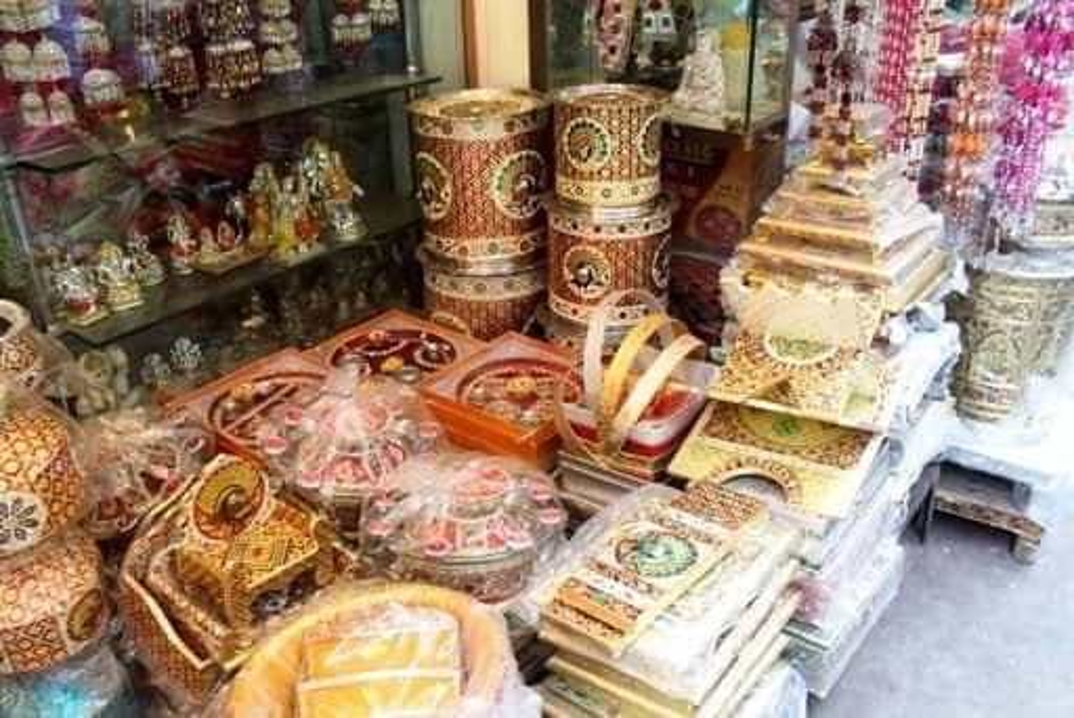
Question: Please tell me whether the plastic bag at (466, 523) or the orange painted tray at (502, 397) is farther from the camera.
Answer: The orange painted tray

Question: Estimate depth: the painted cylindrical jar at (481, 175).
Answer: 2.82 m

Question: Which is nearer to the camera, would you say: point (961, 139) or point (802, 504)?
Answer: Point (802, 504)

Question: Range to point (464, 13)?
Answer: 3.07 m

